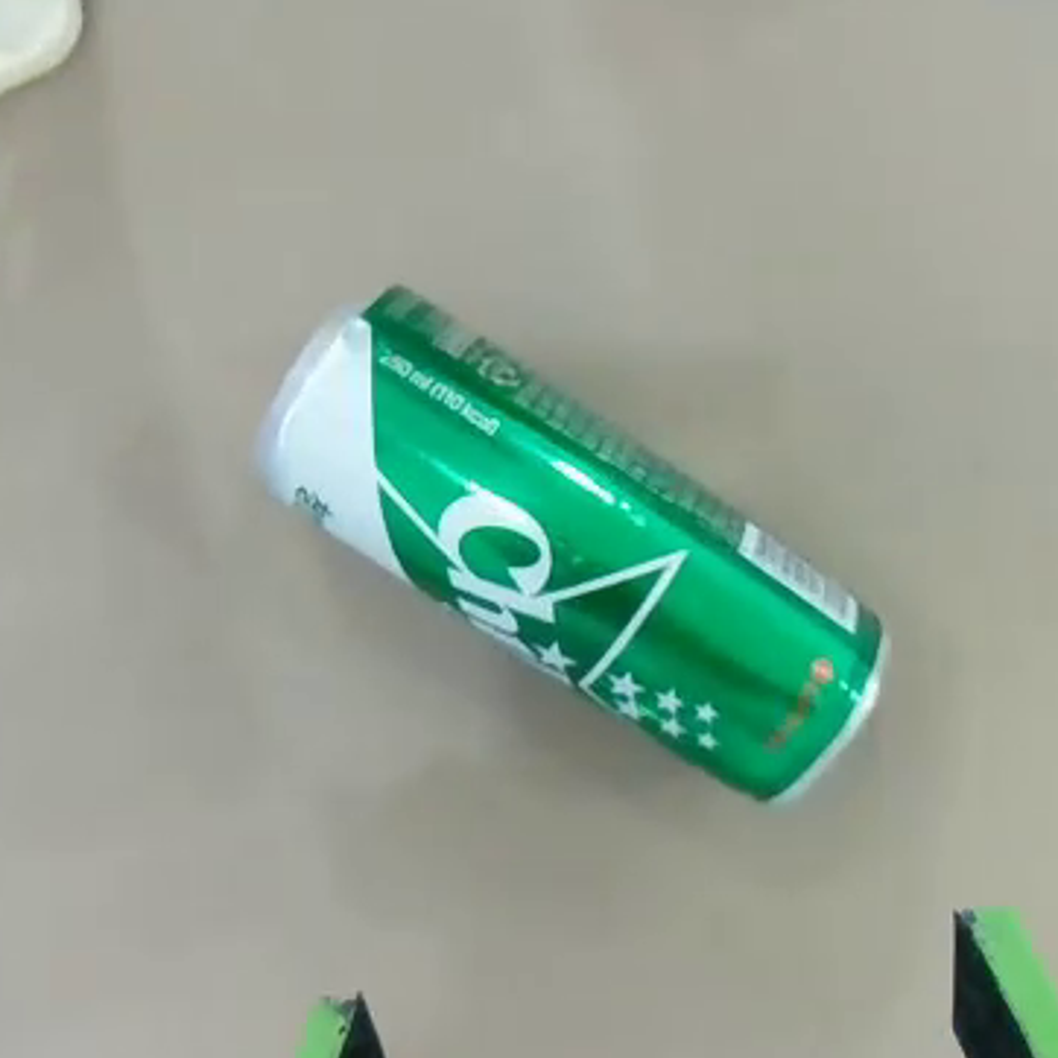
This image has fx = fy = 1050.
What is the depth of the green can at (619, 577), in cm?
21.6
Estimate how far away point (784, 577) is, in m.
0.217
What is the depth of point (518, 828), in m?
0.280
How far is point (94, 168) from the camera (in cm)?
23.1
